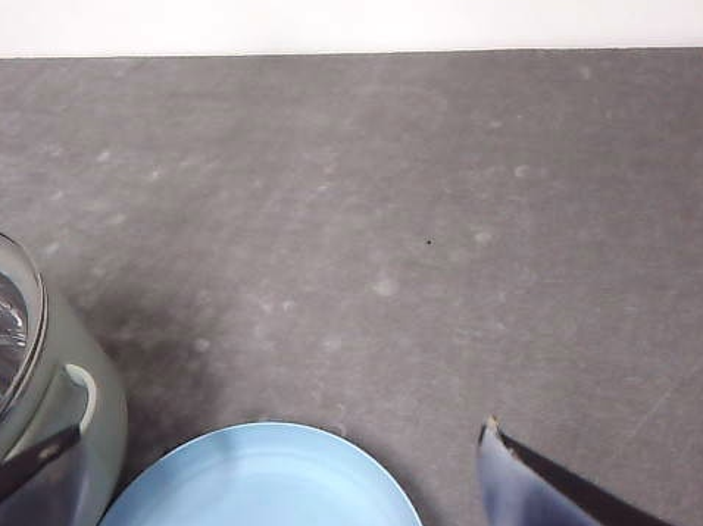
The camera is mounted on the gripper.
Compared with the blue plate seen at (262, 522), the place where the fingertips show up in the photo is higher.
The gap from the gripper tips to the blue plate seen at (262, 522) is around 281 mm.
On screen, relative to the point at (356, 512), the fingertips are higher.
